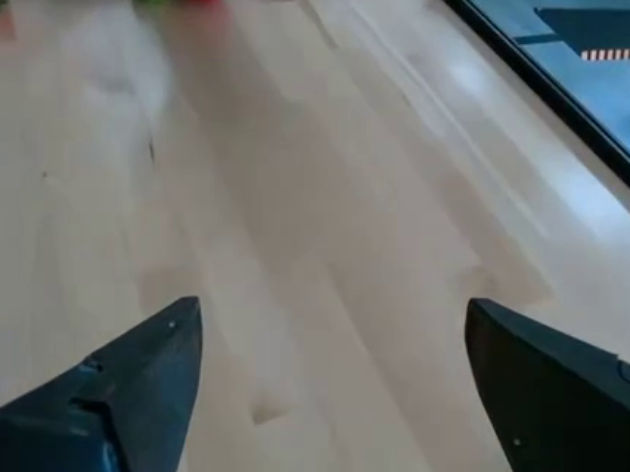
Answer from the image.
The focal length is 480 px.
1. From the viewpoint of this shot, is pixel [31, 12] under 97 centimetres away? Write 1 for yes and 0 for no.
1
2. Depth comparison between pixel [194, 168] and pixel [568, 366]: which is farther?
pixel [194, 168]
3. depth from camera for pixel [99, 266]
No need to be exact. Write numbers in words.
thirty-four centimetres
